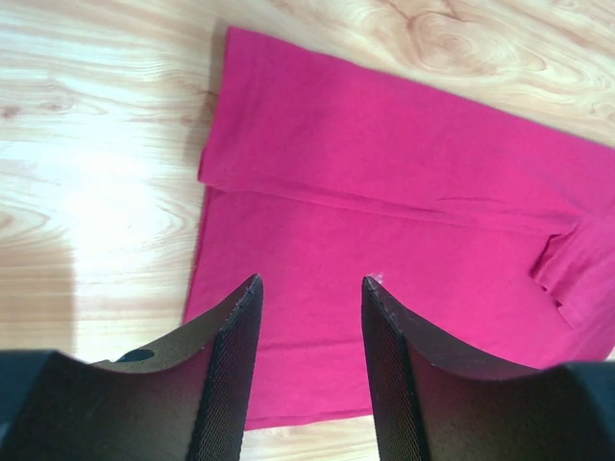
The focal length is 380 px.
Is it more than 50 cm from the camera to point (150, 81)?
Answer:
Nope.
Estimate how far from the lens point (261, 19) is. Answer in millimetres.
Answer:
Roughly 240 mm.
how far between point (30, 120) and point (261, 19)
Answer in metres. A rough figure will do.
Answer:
Roughly 0.15 m.
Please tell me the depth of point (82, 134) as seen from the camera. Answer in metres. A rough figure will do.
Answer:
Roughly 0.23 m.
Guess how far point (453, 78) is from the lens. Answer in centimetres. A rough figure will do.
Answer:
Roughly 30 cm.
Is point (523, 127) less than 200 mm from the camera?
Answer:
Nope.
